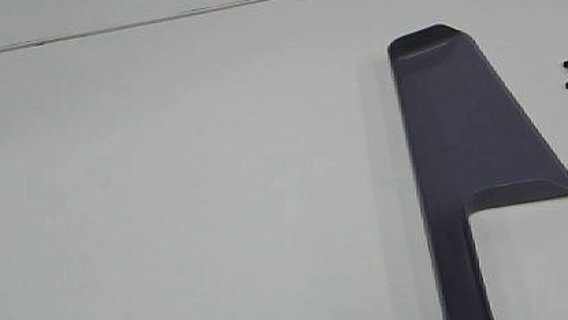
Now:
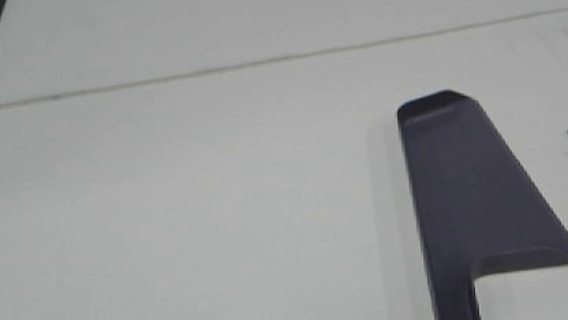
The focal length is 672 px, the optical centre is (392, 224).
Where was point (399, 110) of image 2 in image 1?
[390, 46]
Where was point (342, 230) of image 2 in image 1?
[334, 169]
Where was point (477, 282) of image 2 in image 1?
[472, 217]
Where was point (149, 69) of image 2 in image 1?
[133, 12]
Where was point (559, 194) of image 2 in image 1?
[554, 128]
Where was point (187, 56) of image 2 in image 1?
out of view
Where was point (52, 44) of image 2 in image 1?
out of view
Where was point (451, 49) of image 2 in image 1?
out of view
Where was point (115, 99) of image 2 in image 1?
[99, 43]
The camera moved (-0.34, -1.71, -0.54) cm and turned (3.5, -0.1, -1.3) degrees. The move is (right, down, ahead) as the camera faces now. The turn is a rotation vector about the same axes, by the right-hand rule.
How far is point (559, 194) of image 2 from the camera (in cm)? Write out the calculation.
Same point in image 1: (554, 128)
Lens distortion: small
Without the rotation = (554, 128) rotated by (-3.5, 0.1, 1.3) degrees = (556, 173)
Parallax in y = 173 − 194 = -21 px
Pixels from centre = 173 − 224 = -51 px
Depth = (focal length × move down − pixels from centre × move ahead) ÷ parallax = (672 × (-1.71) − (-51) × (-0.54)) ÷ (-21) = (-1149.12 − 27.54) ÷ (-21) = -1176.66 ÷ (-21) = 56.0 cm
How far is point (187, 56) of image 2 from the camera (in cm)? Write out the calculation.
Same point in image 1: out of view, so can't triangulate
Depth by eye ≈ 73.3 cm
